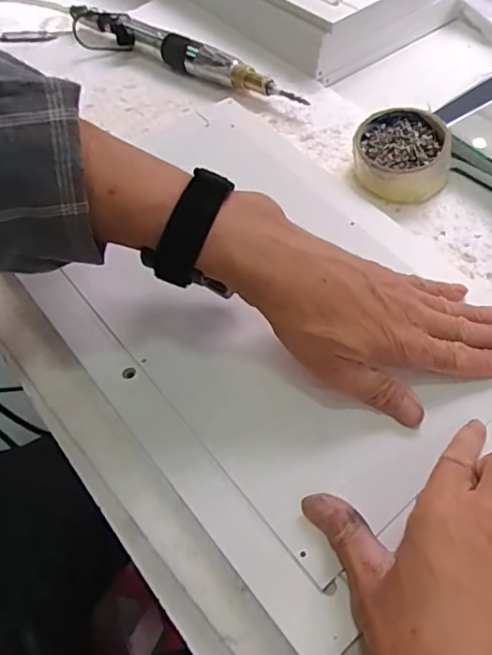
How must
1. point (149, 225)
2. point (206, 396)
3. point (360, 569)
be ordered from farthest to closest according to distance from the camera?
point (206, 396) > point (149, 225) > point (360, 569)

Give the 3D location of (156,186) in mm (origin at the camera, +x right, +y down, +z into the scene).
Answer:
(-44, -76, 295)

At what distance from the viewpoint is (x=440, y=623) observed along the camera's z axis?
0.663 feet

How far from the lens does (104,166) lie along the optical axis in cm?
29.1

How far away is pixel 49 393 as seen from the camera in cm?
39.9

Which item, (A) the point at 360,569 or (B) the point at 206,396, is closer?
(A) the point at 360,569

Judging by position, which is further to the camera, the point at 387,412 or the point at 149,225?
the point at 387,412

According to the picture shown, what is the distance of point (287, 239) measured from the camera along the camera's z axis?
0.296 meters

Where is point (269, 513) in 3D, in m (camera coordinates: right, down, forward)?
(0.017, 0.107, 0.311)

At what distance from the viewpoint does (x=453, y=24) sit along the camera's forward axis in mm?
652

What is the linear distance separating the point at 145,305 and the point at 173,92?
296 mm

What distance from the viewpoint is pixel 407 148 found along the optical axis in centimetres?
43.9

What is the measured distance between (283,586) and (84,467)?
154 millimetres

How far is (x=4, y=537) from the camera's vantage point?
1.618 feet

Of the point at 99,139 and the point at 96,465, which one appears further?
the point at 96,465

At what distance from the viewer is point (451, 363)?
1.044 feet

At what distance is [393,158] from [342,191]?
0.054 m

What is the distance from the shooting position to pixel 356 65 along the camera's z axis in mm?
595

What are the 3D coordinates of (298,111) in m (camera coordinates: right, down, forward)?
(0.059, -0.224, 0.542)

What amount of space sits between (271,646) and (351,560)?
68 millimetres

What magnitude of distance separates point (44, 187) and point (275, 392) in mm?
175

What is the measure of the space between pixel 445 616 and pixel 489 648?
19mm

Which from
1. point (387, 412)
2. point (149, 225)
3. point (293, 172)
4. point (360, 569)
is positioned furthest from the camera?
point (293, 172)
